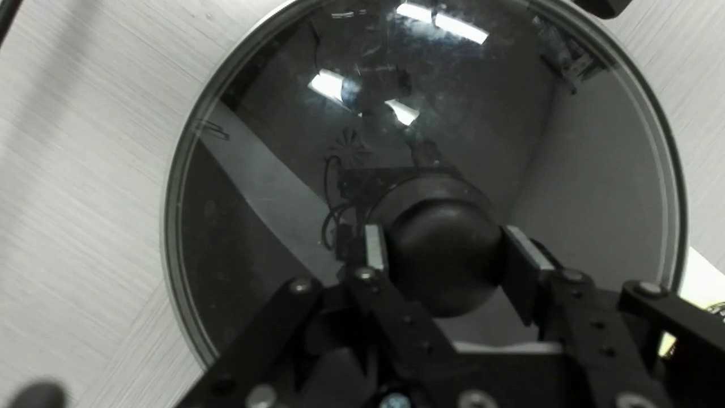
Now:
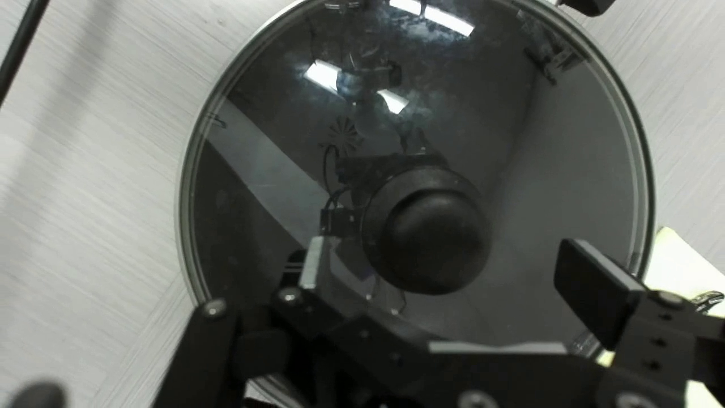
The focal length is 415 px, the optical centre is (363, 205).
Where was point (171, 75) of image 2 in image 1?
[156, 71]
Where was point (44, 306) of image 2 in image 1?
[20, 314]
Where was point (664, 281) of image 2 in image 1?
hidden
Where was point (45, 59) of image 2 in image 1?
[24, 53]
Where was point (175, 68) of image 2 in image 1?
[161, 64]
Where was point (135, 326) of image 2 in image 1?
[117, 335]
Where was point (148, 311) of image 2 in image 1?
[130, 320]
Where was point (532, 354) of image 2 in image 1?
on the gripper
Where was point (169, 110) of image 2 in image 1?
[154, 108]
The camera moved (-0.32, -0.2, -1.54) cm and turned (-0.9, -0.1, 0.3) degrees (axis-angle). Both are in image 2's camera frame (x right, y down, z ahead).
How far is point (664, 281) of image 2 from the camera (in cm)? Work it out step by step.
Same point in image 1: hidden, so can't triangulate
Depth ≈ 33.1 cm
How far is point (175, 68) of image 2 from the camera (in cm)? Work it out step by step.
Same point in image 1: (161, 64)
Lens distortion: small
Corrected for the turn = (161, 64) rotated by (0.9, 0.1, -0.3) degrees = (160, 58)
Disparity in x = 160 - 175 = -15 px
Pixels from centre = 160 - 363 = -203 px
Depth = (focal length * move right - pixels from centre * move ahead) / disparity = (415 * (-0.32) - (-203) * (-1.54)) / (-15) = (-132.8 - 312.62) / (-15) = -445.42 / (-15) = 29.7 cm
